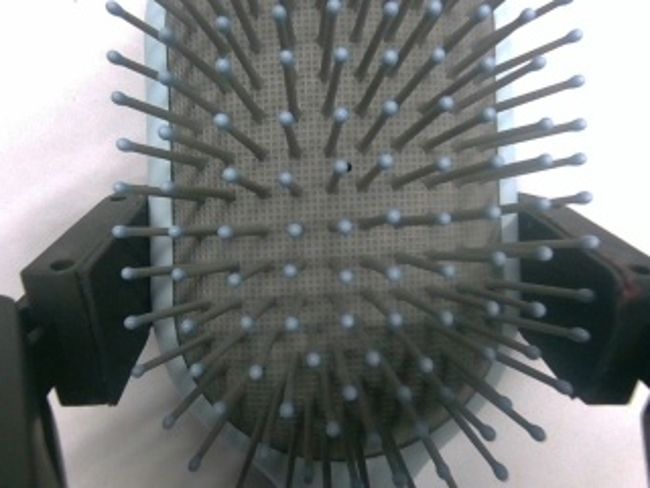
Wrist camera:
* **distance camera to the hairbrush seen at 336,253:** 4 inches.
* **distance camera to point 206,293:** 4 inches.
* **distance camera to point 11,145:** 5 inches.
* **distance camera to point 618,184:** 6 inches.
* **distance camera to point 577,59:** 6 inches.
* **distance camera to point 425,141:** 4 inches.
